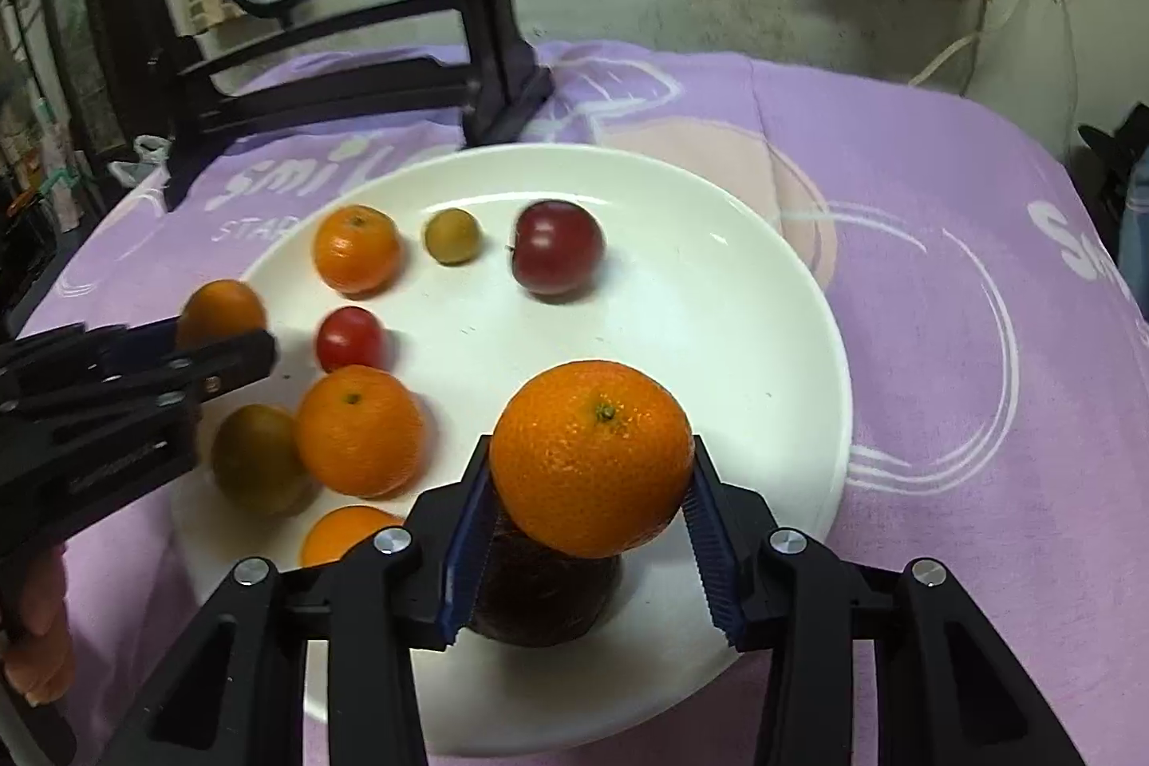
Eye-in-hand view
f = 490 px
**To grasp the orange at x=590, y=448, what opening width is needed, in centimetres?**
4.3 cm

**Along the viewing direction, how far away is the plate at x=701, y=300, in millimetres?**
Somewhere near 194 mm.

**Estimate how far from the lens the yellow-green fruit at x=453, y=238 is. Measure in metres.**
It's roughly 0.214 m from the lens.

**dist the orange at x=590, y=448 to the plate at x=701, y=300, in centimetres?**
~11.5 cm

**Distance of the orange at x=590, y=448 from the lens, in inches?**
I'd estimate 3.7 in.

